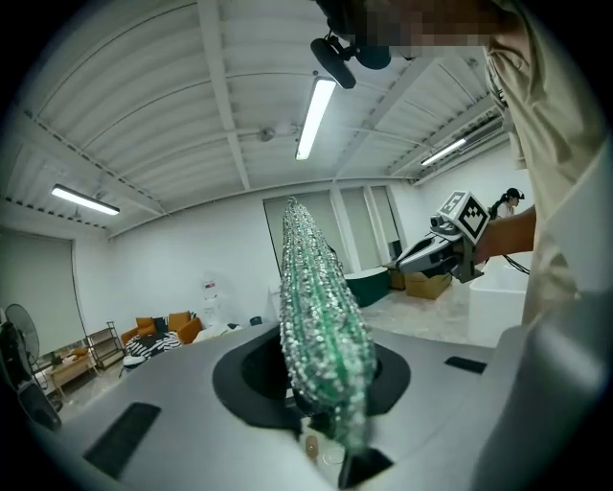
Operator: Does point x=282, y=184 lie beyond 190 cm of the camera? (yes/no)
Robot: yes
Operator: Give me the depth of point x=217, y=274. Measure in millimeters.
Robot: 2496 mm
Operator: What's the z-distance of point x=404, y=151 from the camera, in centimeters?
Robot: 265.3 cm
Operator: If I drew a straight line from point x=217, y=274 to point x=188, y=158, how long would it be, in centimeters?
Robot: 209.7 cm
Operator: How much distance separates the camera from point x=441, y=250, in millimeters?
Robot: 188 mm
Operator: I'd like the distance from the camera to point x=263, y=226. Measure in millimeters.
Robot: 2772 mm
